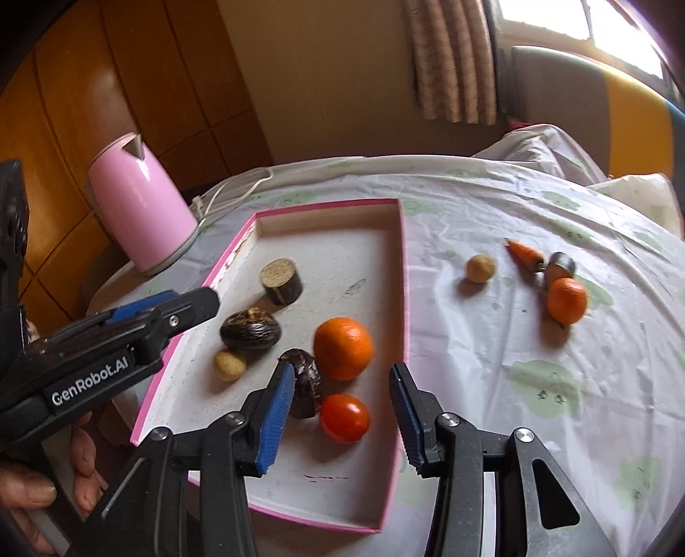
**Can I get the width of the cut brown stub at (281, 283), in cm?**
Around 3.3 centimetres across.

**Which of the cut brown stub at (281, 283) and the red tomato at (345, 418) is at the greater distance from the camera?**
The cut brown stub, by depth.

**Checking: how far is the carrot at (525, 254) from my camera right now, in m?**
About 0.210 metres.

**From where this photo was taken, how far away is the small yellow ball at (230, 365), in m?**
It's roughly 0.180 metres from the lens.

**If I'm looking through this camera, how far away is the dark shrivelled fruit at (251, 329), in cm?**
That's 18.4 centimetres.

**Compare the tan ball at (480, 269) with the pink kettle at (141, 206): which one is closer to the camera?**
The tan ball is nearer.

